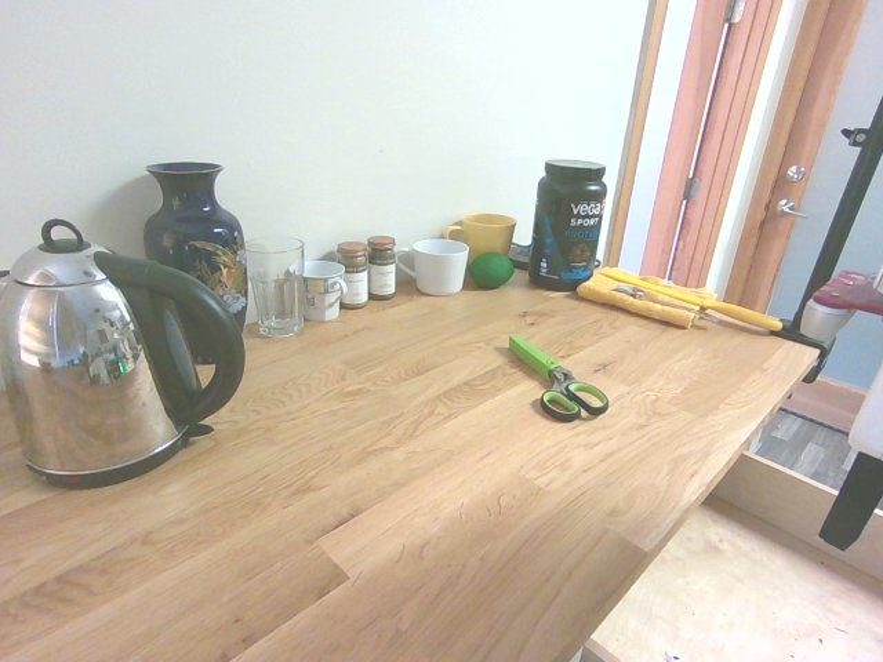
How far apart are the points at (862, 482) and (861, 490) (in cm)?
0.7
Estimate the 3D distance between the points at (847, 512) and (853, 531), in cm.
1.6
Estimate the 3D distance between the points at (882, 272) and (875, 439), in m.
0.12
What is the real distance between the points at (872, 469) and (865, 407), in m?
0.07
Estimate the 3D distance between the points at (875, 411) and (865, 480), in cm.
7.8
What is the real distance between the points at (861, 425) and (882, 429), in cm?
1.0
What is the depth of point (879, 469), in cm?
34.5
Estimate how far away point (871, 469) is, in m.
0.35
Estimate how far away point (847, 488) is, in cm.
36.5
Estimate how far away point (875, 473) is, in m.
0.35
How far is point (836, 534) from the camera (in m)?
0.38
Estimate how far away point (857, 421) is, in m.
0.32
